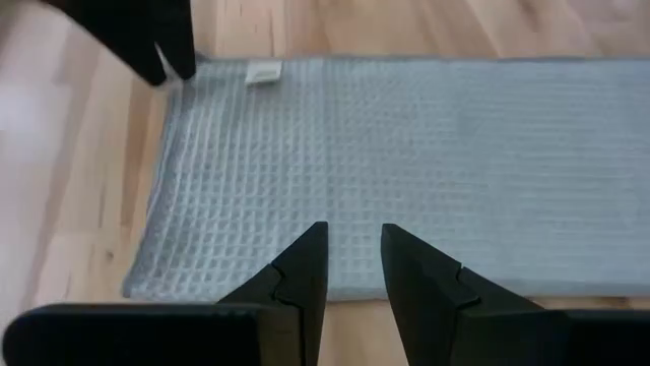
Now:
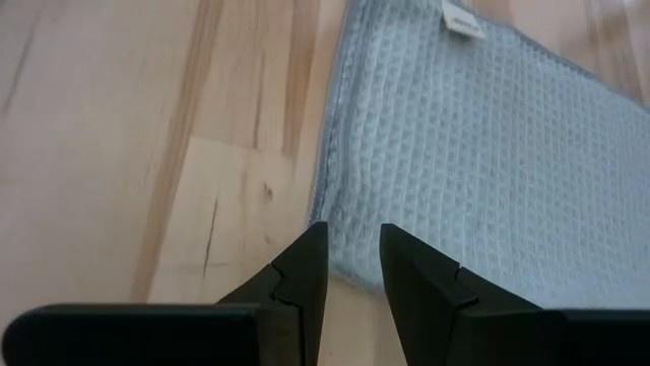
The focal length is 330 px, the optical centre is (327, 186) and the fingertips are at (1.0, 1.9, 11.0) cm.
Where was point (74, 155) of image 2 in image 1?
out of view
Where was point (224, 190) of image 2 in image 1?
[76, 265]
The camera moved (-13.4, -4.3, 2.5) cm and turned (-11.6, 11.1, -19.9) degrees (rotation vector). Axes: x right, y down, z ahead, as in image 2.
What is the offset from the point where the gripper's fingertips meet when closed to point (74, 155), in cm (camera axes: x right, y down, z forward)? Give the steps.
Same point in image 1: out of view, so can't triangulate
Estimated depth ≈ 10.4 cm
Right of the camera = (x − centre x) × depth ÷ focal length = (74 − 327) × 10.4 ÷ 330 = -8.0 cm
Down from the camera = (y − centre y) × depth ÷ focal length = (155 − 186) × 10.4 ÷ 330 = -1.0 cm
Offset = (right, down, depth) − fingertips = (-8.0, -1.0, 10.4) − (1.0, 1.9, 11.0) = (-9.0, -2.9, -0.6) cm
Would the fingertips close on that exact spot? no
